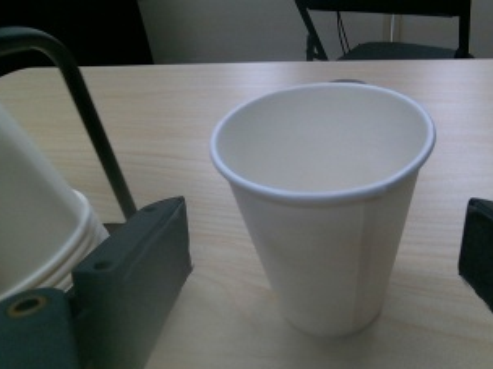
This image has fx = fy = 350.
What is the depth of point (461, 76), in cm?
36.2
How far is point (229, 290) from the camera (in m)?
0.181
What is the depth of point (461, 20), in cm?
74.0
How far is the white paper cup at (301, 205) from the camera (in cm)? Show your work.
Physical size: about 8.9 cm
Edge pixels: (274, 292), (341, 83)
Size in pixels = sqrt((341 - 274)^2 + (292 - 83)^2) = 219 px
Distance = focal length * physical size / size in pixels = 350 * 8.9 / 219 = 14.2 cm
